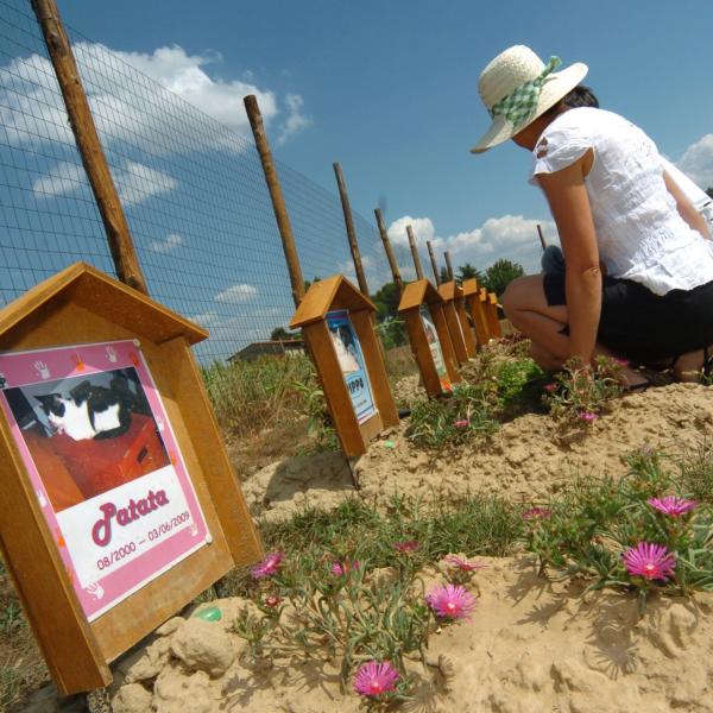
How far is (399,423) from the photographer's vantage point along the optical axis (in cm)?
362

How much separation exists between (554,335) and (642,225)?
25.7 inches

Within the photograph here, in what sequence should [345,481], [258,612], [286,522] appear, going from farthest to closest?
[345,481] > [286,522] > [258,612]

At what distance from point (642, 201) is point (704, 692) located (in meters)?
2.15

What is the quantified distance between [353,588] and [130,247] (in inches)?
101

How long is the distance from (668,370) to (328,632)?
2.54 m

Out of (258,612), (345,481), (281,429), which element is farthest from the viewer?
(281,429)

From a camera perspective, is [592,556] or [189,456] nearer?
[592,556]

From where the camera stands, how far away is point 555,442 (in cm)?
277

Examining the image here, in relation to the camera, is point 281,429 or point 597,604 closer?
point 597,604

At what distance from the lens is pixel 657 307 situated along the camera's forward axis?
2.72m

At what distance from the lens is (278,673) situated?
152cm

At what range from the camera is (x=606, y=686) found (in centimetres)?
117

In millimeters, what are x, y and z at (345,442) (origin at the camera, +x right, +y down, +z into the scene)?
(-55, 420, 3049)

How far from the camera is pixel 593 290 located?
106 inches

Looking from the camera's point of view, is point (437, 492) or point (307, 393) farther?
point (307, 393)

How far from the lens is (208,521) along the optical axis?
6.32 feet

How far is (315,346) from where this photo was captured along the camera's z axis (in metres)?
3.01

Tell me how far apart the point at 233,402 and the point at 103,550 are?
13.9ft

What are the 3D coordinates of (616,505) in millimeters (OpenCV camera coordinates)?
(604, 347, 1455)

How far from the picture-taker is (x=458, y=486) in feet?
8.90

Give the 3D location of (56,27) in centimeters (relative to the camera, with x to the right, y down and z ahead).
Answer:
(-160, -175, 334)

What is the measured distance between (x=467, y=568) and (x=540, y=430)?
4.60 ft
